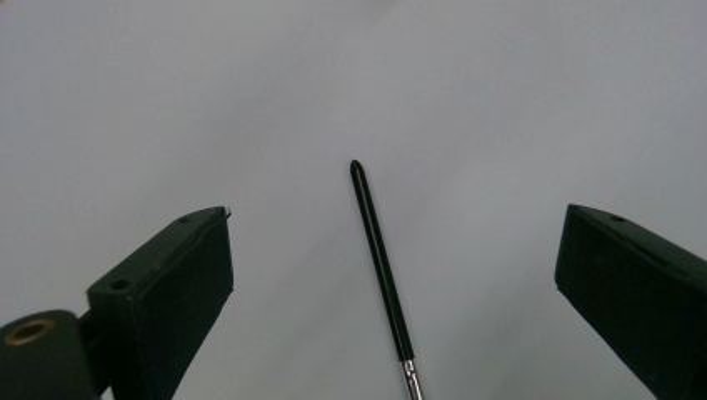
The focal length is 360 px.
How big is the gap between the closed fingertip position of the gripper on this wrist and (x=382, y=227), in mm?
77

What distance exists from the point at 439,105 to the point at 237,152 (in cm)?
11.9

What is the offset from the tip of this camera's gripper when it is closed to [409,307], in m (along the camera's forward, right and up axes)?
(0.064, 0.018, -0.045)

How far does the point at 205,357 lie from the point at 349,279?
0.271ft

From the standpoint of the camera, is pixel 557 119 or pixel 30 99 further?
pixel 30 99

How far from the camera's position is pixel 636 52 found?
0.198 m

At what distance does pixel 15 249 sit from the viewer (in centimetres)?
21.1

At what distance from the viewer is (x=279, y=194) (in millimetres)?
201

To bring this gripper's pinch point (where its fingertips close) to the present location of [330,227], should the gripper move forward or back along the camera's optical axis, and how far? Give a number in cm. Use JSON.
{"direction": "forward", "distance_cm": 7.9}

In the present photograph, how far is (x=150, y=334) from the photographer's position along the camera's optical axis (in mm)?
62

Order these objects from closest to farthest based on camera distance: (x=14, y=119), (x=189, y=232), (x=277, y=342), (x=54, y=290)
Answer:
(x=189, y=232) → (x=277, y=342) → (x=54, y=290) → (x=14, y=119)

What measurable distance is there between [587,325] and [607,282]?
0.363ft

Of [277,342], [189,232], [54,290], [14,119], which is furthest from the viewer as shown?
[14,119]

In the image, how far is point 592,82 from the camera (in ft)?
0.646

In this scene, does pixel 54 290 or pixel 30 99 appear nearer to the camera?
pixel 54 290

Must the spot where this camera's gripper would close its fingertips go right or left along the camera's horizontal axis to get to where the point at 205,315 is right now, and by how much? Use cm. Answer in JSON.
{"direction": "left", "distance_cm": 4.3}

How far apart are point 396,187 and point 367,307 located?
0.064 meters

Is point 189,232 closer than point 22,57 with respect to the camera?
Yes

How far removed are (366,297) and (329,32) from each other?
0.529ft

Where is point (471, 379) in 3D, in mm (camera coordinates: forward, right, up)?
(167, 54, -83)

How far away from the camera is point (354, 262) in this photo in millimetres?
187

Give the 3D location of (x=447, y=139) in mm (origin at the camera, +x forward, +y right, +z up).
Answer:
(198, 51, 33)

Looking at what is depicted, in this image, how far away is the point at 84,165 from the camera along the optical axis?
0.724 ft

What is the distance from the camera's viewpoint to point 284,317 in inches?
7.22

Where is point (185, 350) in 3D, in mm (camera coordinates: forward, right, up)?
(74, -34, -31)

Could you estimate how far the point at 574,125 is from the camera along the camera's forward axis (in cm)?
19.2

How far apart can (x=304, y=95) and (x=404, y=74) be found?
60 mm
